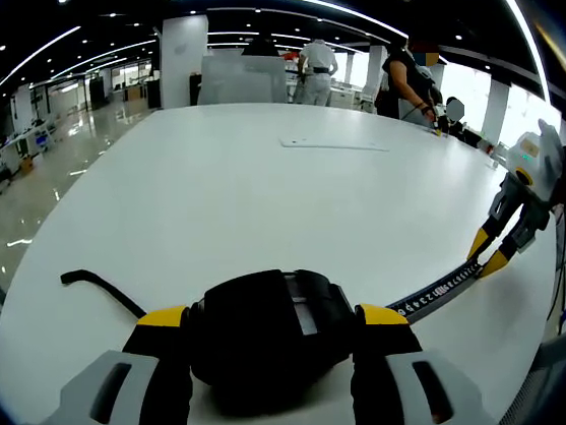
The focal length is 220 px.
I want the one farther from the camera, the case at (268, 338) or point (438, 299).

point (438, 299)

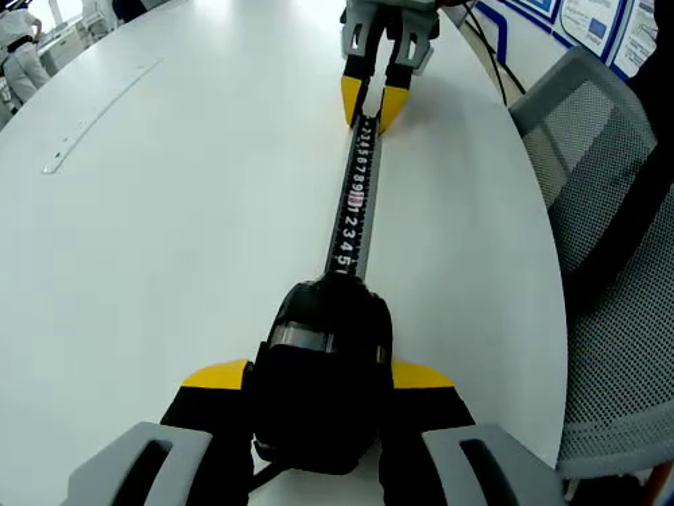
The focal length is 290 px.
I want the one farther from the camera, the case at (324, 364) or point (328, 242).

point (328, 242)

